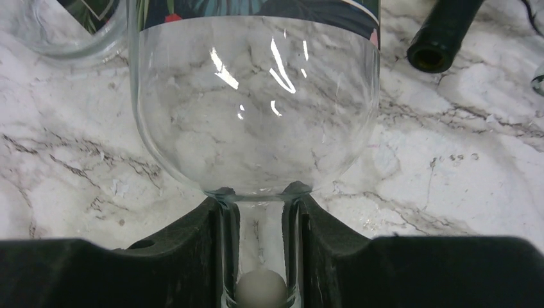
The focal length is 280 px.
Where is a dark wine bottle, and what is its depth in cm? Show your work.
Position in the image: (437, 41)
Edges: (424, 21), (462, 40)
Size in the image = sqrt((462 - 424)**2 + (40 - 21)**2) = 42 px
Actual size ~ 2.7 cm
Depth = focal length * actual size / size in the image = 280 * 2.7 / 42 = 18.0 cm
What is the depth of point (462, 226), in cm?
21.2
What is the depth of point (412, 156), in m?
0.222
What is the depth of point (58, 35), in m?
0.232
